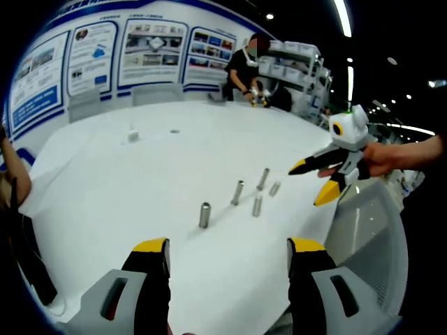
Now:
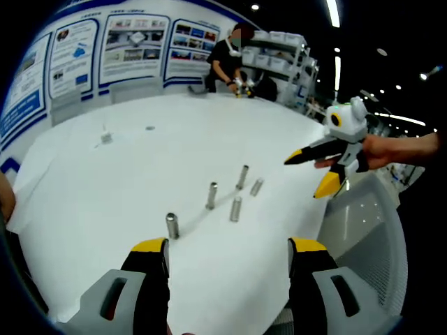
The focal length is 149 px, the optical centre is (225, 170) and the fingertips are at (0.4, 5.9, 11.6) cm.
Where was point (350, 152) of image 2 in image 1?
[350, 160]
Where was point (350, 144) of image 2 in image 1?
[351, 152]
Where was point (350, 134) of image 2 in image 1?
[351, 142]
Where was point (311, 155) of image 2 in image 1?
[314, 164]
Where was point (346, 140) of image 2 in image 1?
[348, 149]
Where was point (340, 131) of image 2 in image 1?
[342, 140]
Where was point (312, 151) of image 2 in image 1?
[315, 160]
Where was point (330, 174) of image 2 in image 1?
[330, 182]
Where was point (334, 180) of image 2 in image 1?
[334, 188]
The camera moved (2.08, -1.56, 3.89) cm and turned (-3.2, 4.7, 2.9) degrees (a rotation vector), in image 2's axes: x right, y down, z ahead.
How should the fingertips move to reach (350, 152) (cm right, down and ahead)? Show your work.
Same point in image 1: (350, 160)
Lens distortion: too large to triangulate
Depth ≈ 18.1 cm
Right of the camera ≈ 20.7 cm
Down from the camera ≈ -3.1 cm
From the fingertips = (right, down, depth) - fingertips = (20.7, -3.1, 18.1) - (0.4, 5.9, 11.6) = (20.3, -9.0, 6.5) cm
Would the fingertips close on that exact spot? no
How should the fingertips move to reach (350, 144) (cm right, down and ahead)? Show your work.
Same point in image 1: (351, 152)
Lens distortion: too large to triangulate
Depth ≈ 19.2 cm
Right of the camera ≈ 22.1 cm
Down from the camera ≈ -4.8 cm
From the fingertips = (right, down, depth) - fingertips = (22.1, -4.8, 19.2) - (0.4, 5.9, 11.6) = (21.7, -10.7, 7.6) cm
Would the fingertips close on that exact spot? no
